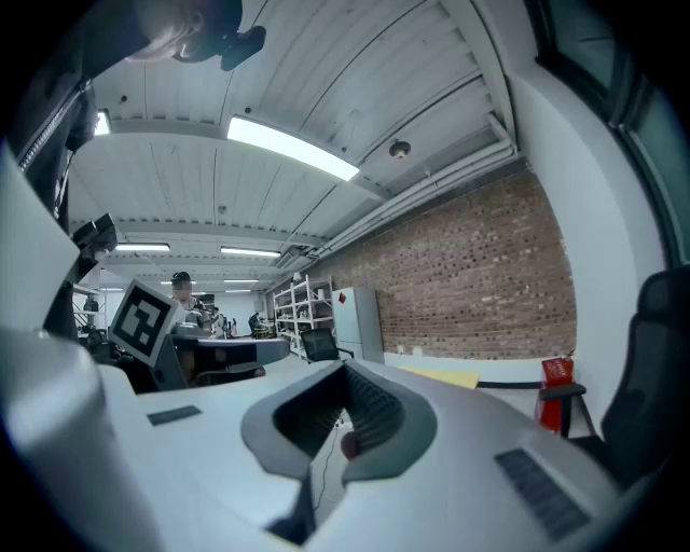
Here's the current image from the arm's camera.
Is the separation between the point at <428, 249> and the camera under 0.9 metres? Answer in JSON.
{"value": false}
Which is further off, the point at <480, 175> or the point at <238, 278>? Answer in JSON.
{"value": "point at <238, 278>"}
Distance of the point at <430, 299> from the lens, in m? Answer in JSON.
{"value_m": 2.01}
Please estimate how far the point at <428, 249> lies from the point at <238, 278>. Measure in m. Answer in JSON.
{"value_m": 5.20}
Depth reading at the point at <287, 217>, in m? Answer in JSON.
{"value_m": 2.61}
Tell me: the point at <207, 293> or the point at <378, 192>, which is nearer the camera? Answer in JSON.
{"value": "point at <378, 192>"}
